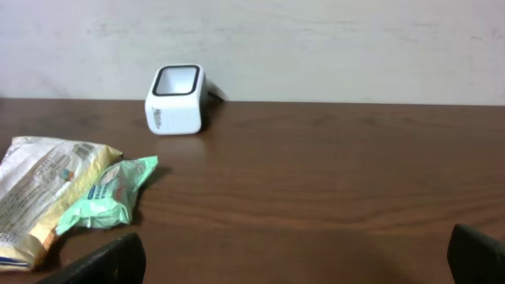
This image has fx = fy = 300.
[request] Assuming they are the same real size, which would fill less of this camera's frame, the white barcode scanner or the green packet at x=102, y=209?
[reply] The white barcode scanner
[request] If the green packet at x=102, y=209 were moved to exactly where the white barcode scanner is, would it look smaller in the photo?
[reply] Yes
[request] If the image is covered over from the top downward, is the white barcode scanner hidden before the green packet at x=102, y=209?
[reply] Yes
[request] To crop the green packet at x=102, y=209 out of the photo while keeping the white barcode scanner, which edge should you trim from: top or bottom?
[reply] Bottom
